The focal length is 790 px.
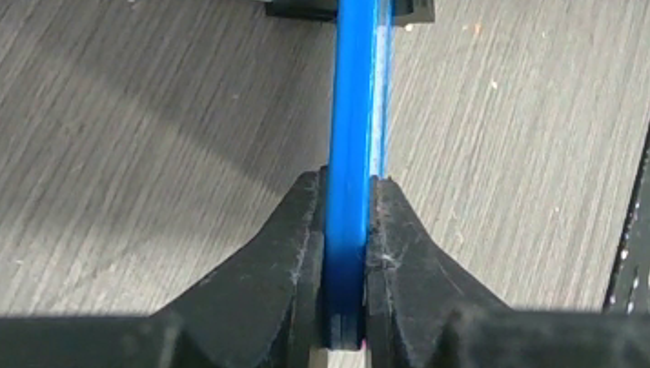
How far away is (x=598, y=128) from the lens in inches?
17.25

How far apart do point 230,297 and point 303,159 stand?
23.6 cm

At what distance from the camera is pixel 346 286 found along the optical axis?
0.111 meters

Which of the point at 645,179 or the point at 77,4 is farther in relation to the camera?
the point at 645,179

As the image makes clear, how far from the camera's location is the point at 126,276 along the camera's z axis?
0.917ft

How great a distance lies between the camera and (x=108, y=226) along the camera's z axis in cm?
27.6

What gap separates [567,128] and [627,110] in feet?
0.194

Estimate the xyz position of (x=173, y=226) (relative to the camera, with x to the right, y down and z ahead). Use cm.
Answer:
(-5.4, 1.5, 29.0)

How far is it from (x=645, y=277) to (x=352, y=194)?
0.396 m

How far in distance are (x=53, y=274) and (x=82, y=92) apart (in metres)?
0.061

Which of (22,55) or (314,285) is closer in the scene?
(314,285)

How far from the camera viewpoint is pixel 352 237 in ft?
0.367

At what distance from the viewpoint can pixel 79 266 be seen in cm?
27.0

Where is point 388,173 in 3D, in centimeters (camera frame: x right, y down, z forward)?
(2.8, -0.5, 34.8)

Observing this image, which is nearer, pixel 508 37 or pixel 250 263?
pixel 250 263

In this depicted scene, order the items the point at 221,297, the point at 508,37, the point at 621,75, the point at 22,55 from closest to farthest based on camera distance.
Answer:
the point at 221,297 < the point at 22,55 < the point at 508,37 < the point at 621,75

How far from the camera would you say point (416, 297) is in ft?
0.285

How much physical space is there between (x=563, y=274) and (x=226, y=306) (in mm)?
361

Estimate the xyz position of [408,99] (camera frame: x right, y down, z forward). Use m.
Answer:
(0.038, -0.039, 0.355)

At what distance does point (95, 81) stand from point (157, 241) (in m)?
0.061

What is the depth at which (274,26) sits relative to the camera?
31.4cm

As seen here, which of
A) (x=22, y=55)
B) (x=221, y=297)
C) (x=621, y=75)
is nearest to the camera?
(x=221, y=297)

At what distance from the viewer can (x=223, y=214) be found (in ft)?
0.988
